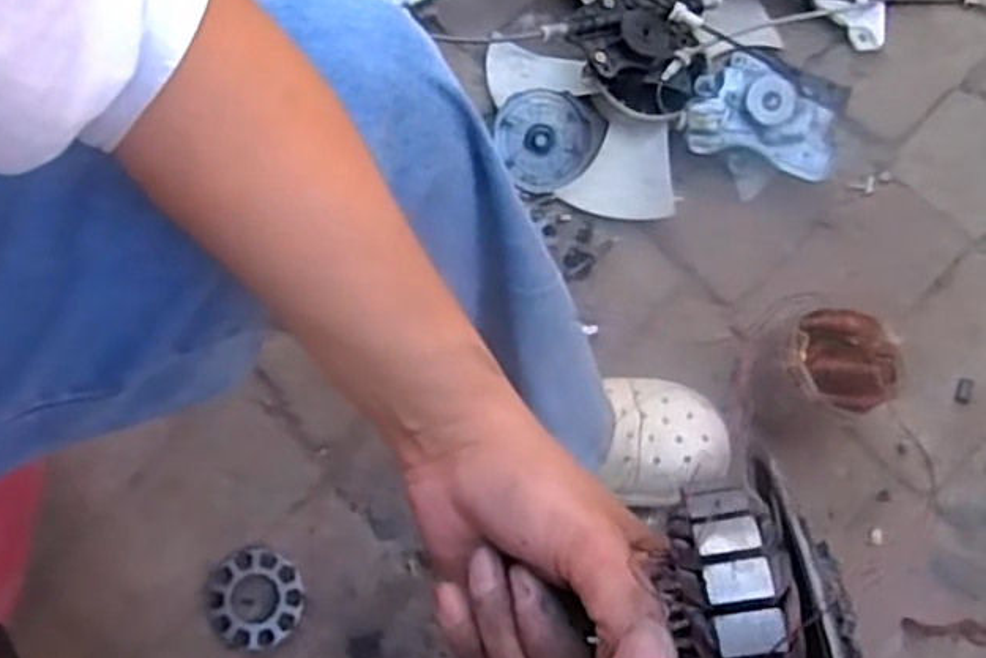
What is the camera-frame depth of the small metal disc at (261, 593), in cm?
76.6
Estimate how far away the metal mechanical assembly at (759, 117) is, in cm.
87.7
